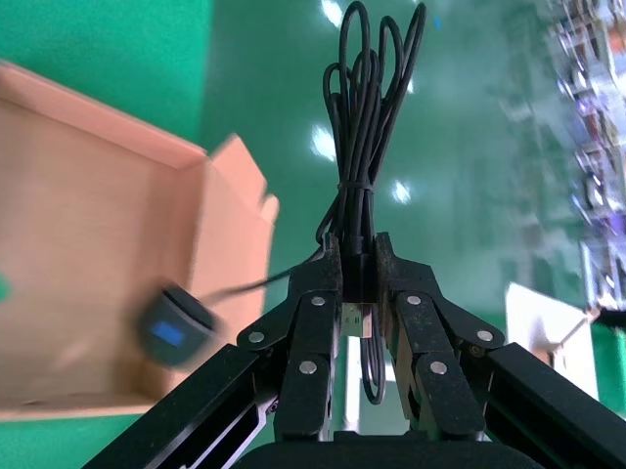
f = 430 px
The spot at (277, 212) or the open brown box located at (58, 226), farther from camera? Tell me briefly.
=> The spot at (277, 212), by depth.
How far back from the lens is the mouse located at (174, 327)? No need to be exact. Tell me briefly.
=> Close to 15 inches.
Now find how far the mouse located at (174, 327) is from the spot at (277, 212). No need to be exact. Answer in a sentence.
=> The distance is about 8 inches.
How far are the open brown box located at (58, 226) and the spot at (306, 63) from each other? No need to be exact. Answer in a sentence.
=> I get 16 inches.
